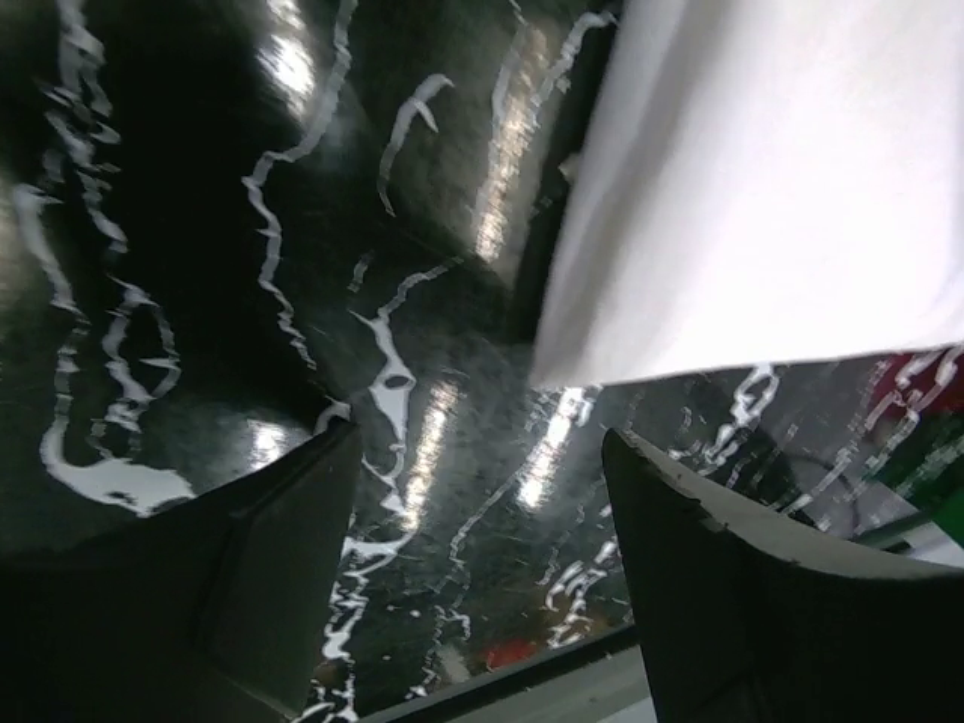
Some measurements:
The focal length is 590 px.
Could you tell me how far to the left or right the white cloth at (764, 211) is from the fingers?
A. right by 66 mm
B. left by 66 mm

A

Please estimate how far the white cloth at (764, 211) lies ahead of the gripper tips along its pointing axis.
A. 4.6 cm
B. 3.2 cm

B

